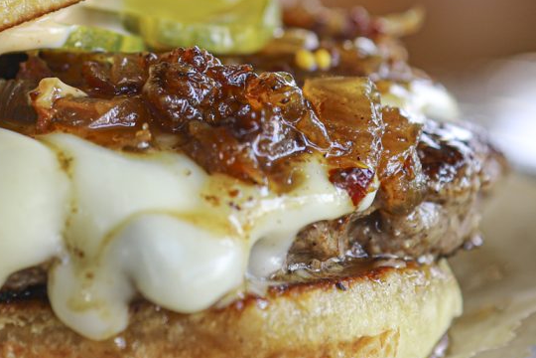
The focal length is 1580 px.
The pickle slice at 201,19 has a depth from the camera of 29.0 cm.
